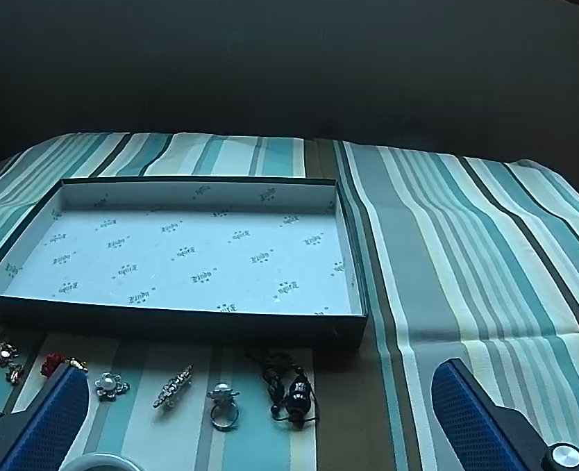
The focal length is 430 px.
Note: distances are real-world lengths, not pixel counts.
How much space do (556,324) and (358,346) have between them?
20.1 centimetres

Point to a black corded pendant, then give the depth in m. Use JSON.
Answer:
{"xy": [291, 392], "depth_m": 0.270}

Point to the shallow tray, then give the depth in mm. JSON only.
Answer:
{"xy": [172, 323], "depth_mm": 298}

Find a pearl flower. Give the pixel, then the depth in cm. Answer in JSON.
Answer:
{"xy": [111, 385], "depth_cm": 27.0}

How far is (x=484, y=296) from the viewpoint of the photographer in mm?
371

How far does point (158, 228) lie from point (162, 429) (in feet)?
0.78

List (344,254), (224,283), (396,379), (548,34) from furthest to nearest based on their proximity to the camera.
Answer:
1. (548,34)
2. (344,254)
3. (224,283)
4. (396,379)

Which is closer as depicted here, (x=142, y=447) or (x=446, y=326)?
(x=142, y=447)

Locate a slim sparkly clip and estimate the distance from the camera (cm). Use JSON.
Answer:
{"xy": [173, 385], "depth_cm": 26.9}

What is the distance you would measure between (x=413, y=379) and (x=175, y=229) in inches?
11.13

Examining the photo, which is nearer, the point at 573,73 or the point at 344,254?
the point at 344,254

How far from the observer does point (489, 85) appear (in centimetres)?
84.8

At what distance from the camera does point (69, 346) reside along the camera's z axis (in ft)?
0.99

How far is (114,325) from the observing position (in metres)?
0.30

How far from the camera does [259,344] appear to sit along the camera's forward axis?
12.33 inches

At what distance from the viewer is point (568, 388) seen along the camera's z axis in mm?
275

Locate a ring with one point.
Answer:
(228, 411)

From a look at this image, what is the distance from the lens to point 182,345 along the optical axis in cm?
31.3

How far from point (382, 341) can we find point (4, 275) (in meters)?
0.35

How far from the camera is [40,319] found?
297 mm

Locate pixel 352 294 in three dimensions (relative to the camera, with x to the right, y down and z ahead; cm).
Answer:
(5.3, 4.9, 35.2)

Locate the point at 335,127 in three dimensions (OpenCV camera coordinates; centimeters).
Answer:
(10.5, -24.0, 92.7)
